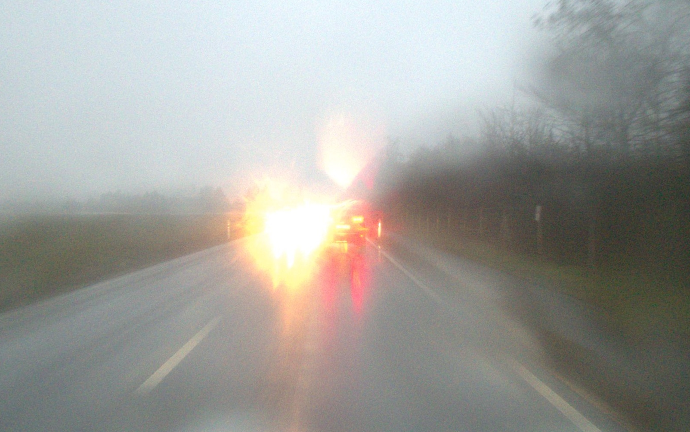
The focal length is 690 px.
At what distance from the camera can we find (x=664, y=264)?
16883 mm

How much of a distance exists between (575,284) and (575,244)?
22.4 ft

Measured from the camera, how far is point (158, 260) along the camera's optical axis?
23899mm

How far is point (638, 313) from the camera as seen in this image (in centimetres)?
1198

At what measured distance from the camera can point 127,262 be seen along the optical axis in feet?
71.1

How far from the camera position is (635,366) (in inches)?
311

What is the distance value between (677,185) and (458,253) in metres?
13.2

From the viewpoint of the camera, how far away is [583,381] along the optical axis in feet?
21.6

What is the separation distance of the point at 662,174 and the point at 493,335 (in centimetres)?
1331

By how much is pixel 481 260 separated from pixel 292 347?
1746cm

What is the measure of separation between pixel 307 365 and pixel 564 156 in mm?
17779

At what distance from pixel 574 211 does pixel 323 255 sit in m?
8.84

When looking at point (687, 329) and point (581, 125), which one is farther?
point (581, 125)

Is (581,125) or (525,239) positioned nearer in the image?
(525,239)

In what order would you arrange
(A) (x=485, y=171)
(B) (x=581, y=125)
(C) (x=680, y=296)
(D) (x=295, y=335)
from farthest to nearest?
(A) (x=485, y=171), (B) (x=581, y=125), (C) (x=680, y=296), (D) (x=295, y=335)

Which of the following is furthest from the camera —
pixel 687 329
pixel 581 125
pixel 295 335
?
pixel 581 125

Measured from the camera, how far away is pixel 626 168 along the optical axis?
2167 centimetres

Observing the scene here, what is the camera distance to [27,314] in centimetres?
1114

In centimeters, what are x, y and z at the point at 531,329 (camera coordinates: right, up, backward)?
(243, -140, -902)

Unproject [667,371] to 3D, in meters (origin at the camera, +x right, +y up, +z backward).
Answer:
(3.55, -1.63, -7.63)

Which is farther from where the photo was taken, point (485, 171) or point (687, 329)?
point (485, 171)

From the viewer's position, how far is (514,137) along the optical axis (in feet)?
121

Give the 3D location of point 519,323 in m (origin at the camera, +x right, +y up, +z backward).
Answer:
(2.51, -1.46, -9.96)
